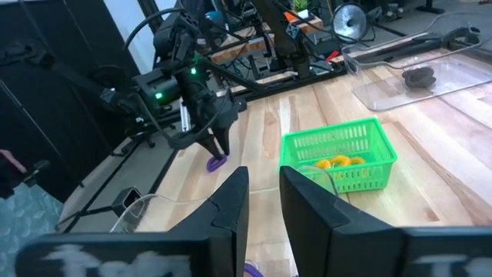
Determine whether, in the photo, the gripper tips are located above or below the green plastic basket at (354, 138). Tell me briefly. In the photo, the gripper tips are below the green plastic basket at (354, 138).
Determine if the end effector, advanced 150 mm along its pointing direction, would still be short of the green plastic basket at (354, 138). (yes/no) yes
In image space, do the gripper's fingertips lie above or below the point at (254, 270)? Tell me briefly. The gripper's fingertips appear above the point at (254, 270) in the image.
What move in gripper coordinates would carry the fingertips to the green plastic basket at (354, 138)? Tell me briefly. You'd move 169 mm right, 92 mm down and 288 mm forward.
